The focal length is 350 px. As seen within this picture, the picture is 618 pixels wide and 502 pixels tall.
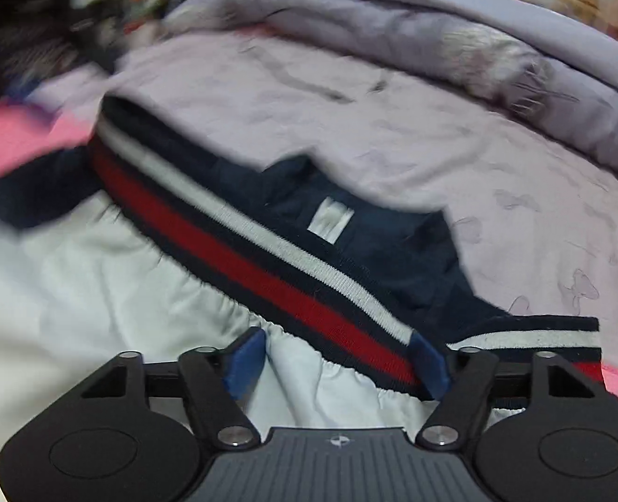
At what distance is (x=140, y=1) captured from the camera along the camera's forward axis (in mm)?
1213

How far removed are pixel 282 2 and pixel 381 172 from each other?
596mm

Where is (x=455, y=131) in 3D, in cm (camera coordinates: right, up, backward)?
(18.5, 15.4, -40.2)

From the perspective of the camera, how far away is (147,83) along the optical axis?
453mm

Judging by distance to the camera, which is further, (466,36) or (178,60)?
(178,60)

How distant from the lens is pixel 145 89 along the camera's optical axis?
1.415 feet

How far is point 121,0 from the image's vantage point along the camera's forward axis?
3.485 feet

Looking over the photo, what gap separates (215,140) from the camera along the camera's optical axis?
325mm

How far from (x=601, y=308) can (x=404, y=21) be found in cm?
55.9

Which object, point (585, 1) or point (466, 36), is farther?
point (585, 1)

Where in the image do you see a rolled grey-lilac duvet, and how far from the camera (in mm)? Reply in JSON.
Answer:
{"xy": [472, 37], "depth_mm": 454}

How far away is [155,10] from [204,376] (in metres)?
1.87

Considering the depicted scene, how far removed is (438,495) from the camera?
3.9 centimetres

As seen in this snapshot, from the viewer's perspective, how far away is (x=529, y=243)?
0.26 meters

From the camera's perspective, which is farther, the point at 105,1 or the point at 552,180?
the point at 105,1

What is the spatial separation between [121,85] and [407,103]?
1.443ft

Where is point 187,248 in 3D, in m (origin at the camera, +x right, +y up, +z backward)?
(-0.056, 0.001, -0.154)

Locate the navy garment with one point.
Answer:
[370, 247]

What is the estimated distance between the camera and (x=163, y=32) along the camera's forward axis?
0.76 metres
